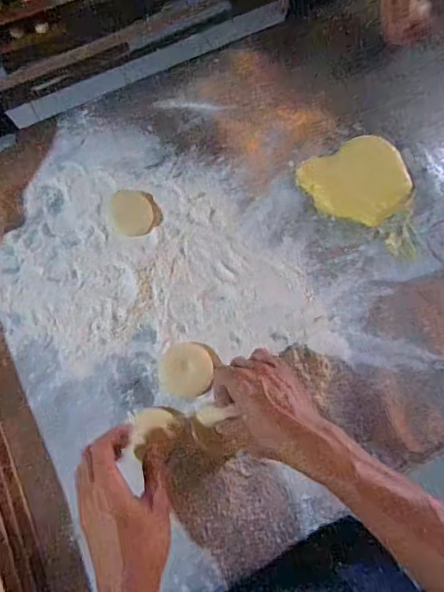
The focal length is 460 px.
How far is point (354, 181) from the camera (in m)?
0.62
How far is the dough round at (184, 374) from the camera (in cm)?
52.6
